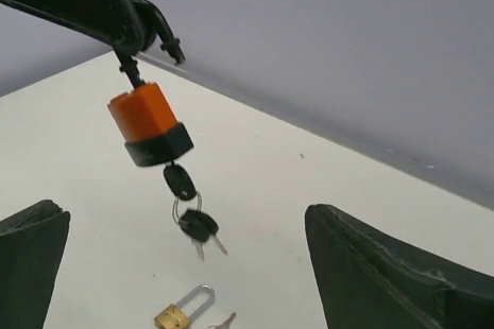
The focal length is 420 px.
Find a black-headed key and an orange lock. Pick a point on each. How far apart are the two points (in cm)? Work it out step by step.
Black-headed key: at (182, 182), depth ~ 23.4 cm
Orange lock: at (149, 125), depth ~ 21.4 cm
Offset in the image plane ~ 3.4 cm
Depth offset = 23.4 - 21.4 = 2.0 cm
Straight-line distance = sqrt(offset in the image plane**2 + depth offset**2) = sqrt(3.4**2 + 2.0**2) = 3.9 cm
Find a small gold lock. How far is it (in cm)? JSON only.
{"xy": [174, 317], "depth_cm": 43.7}
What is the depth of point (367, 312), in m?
0.099
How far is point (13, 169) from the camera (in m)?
0.629
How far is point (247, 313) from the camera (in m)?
0.455
